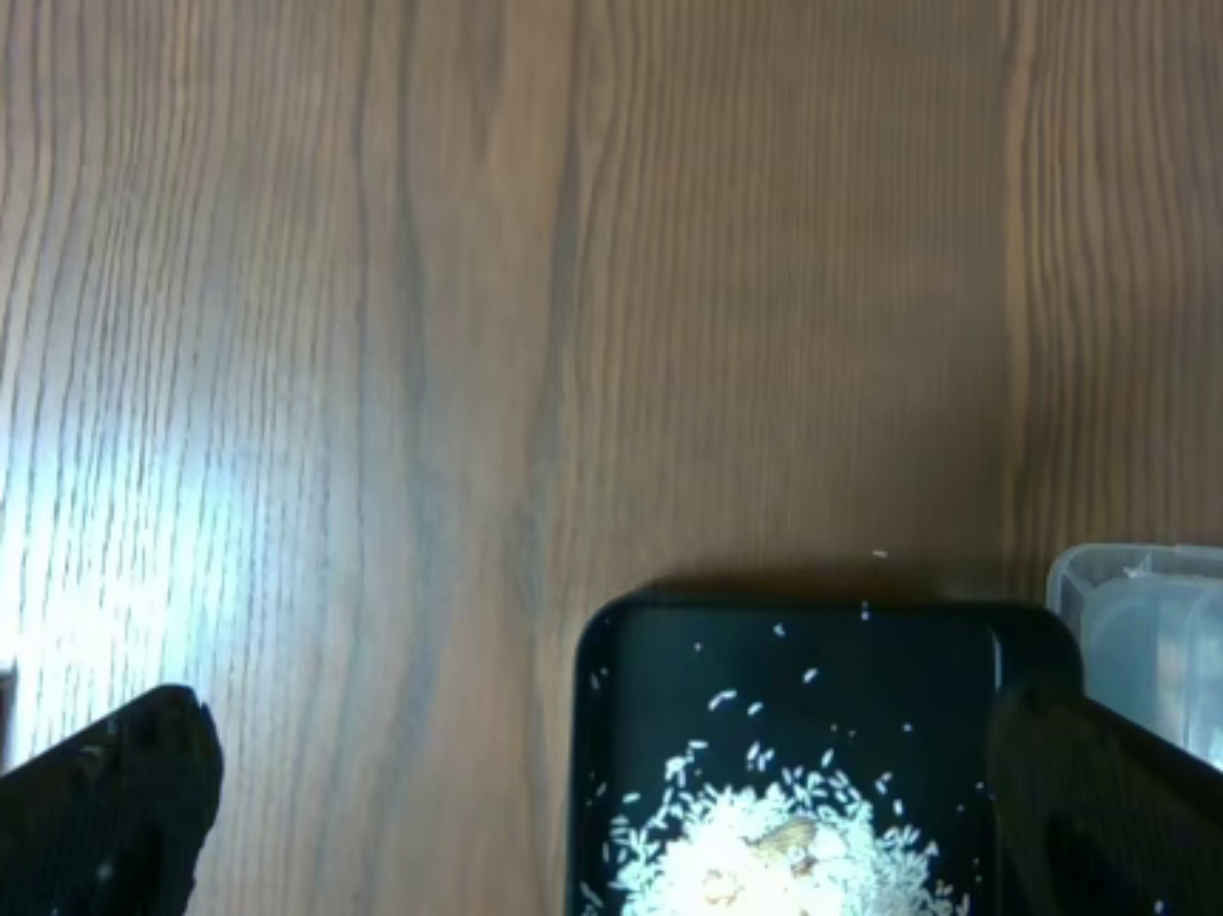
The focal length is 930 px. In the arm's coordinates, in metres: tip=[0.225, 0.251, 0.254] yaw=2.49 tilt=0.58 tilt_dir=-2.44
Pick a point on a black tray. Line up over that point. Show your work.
Black tray: pixel (914, 664)
Going straight down, the gripper lands at: (495, 568)
Gap right in the picture: about 0.168 m
Gap up in the picture: about -0.038 m
Picture right, in the arm's axes = (cos(yaw), sin(yaw)) = (cos(2.49), sin(2.49)) = (-0.795, 0.606)
Picture up, in the arm's axes = (-sin(yaw), cos(yaw)) = (-0.606, -0.795)
Move = gap right * picture right + gap up * picture up = 0.168 * (-0.795, 0.606) + (-0.038) * (-0.606, -0.795) = (-0.111, 0.132) m
New position = tip + move = (0.225, 0.251) + (-0.111, 0.132) = (0.114, 0.383) m
Length of the move = sqrt((-0.111)^2 + 0.132^2) = 0.172 m
Lined up to begin with (within 0.02 m)? 0.172 >= 0.02, so no
